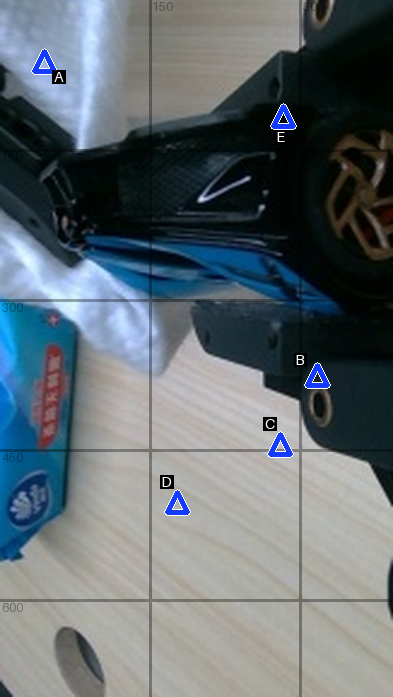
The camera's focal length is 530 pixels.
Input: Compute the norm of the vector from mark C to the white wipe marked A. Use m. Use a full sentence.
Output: Taking depth into account, mark C and the white wipe marked A are 0.174 metres apart.
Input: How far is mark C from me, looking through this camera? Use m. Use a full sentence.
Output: Mark C lies at roughly 0.234 metres from the camera.
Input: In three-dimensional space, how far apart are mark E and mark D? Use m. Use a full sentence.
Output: The vector from mark E to mark D has a length of 0.239 metres.
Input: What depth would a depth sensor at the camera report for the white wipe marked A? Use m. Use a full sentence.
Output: The white wipe marked A is at a depth of 0.136 metres.
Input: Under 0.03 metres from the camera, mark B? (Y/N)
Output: N.
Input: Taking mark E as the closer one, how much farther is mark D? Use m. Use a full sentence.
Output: Relative to mark E, mark D is further back by 0.212 metres.
